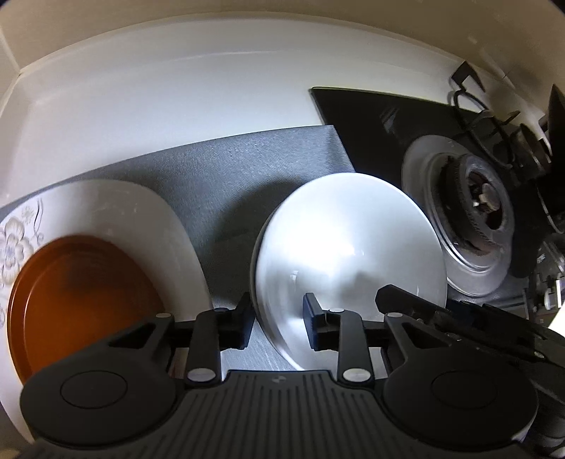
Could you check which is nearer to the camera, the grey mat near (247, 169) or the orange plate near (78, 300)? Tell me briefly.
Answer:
Going with the orange plate.
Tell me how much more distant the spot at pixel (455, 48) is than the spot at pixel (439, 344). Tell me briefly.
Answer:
22.7 cm behind.
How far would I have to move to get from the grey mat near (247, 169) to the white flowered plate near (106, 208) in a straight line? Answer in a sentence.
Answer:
The distance is about 11.5 cm.
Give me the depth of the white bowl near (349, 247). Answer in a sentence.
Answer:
The depth is 17.4 cm.
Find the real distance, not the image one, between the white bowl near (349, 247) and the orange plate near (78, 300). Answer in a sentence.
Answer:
I'd say 19.9 cm.
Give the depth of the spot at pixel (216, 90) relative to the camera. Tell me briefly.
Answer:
Looks like 24.1 cm.
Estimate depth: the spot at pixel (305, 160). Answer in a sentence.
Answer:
It's about 22.6 cm away.
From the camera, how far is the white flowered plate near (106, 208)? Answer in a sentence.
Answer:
It's about 15.4 cm away.
